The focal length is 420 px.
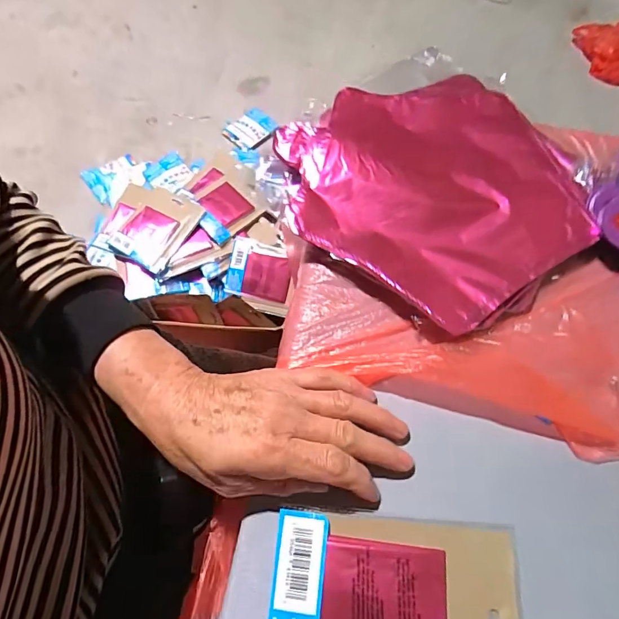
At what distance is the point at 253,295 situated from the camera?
0.74 m

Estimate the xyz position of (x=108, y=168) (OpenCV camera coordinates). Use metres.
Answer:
(-0.590, -0.413, 1.229)

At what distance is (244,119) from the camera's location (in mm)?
1285

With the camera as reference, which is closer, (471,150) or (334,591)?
(334,591)

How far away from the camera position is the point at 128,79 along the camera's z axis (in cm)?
147.1

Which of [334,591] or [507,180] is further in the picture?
[507,180]

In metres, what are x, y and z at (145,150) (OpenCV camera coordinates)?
(-0.526, -0.510, 1.340)

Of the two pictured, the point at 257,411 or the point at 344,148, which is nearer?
the point at 257,411

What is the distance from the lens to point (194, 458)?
255 millimetres

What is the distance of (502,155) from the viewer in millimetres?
367

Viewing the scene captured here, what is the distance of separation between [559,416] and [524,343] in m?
0.05

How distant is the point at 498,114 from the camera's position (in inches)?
15.25

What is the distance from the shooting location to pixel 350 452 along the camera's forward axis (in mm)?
264

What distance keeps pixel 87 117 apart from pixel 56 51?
0.42 meters

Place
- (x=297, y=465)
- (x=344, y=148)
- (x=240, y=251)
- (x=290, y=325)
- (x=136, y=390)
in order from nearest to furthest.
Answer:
(x=297, y=465), (x=136, y=390), (x=290, y=325), (x=344, y=148), (x=240, y=251)

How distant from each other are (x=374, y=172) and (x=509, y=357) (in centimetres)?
18.2

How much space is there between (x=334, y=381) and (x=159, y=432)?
118 millimetres

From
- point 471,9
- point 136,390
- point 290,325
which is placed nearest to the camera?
point 136,390

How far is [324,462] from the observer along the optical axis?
0.25 meters

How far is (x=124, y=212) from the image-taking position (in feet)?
2.59

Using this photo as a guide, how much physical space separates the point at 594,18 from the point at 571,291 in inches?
70.36

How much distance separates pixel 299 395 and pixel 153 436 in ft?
0.32

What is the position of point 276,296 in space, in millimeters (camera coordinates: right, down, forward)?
(-58, -23, 733)
